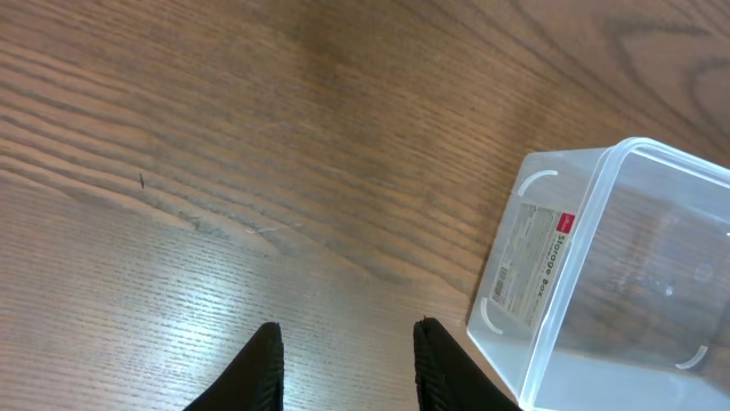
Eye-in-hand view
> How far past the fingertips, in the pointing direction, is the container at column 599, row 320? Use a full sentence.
Only counting the approach direction, the container is forward of the fingertip plane by 19.4 cm.
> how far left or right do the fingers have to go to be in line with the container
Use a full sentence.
The left/right gap between the gripper fingers and the container measures 21.9 cm to the right.
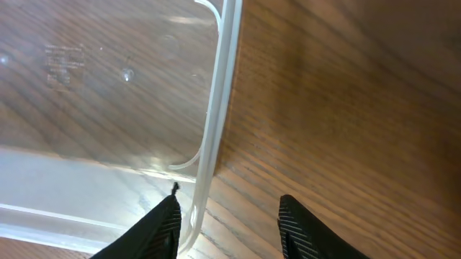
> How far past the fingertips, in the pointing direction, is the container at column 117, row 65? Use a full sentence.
Only counting the approach direction, the container is forward of the fingertip plane by 13.8 cm.
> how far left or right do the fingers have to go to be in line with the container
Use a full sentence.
The left/right gap between the gripper fingers and the container measures 9.9 cm to the left.
